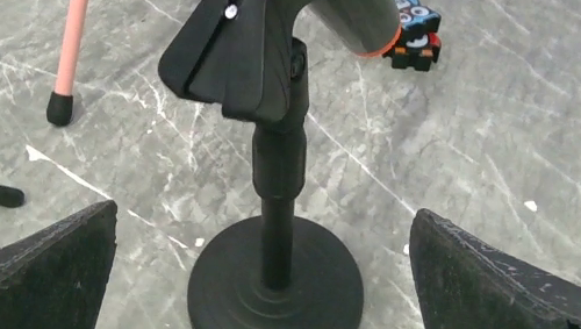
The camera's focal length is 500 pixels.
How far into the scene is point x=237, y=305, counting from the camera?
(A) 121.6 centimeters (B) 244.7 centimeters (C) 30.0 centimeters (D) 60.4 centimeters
C
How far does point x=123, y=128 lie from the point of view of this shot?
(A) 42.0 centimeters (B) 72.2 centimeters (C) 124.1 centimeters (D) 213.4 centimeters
A
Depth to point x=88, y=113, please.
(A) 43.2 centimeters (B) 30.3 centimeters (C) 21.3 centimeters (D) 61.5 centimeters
A
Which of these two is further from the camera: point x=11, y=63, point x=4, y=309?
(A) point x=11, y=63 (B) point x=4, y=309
A
